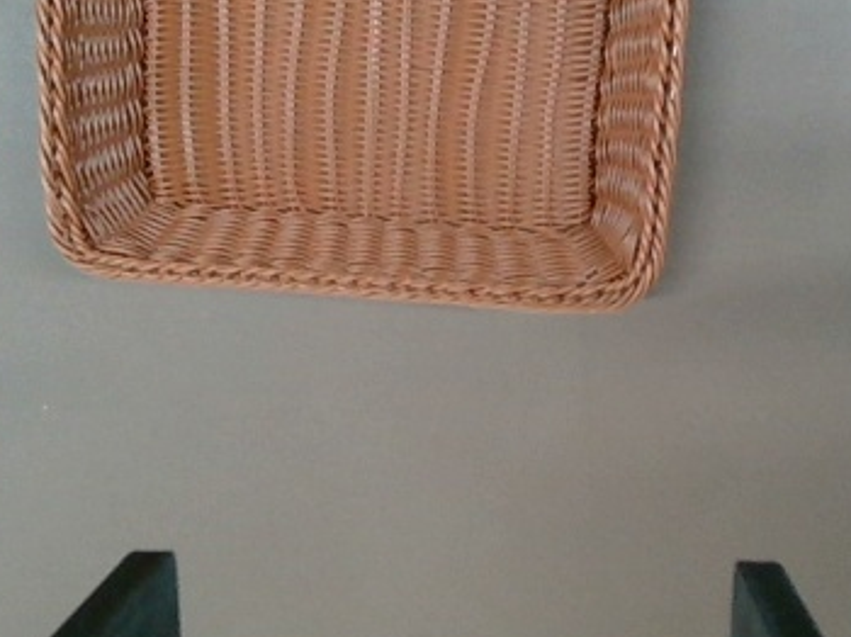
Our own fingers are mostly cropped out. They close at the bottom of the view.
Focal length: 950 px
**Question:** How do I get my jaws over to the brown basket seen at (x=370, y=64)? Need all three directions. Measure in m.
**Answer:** 0.077 to the left, 0.141 up, 0.411 forward

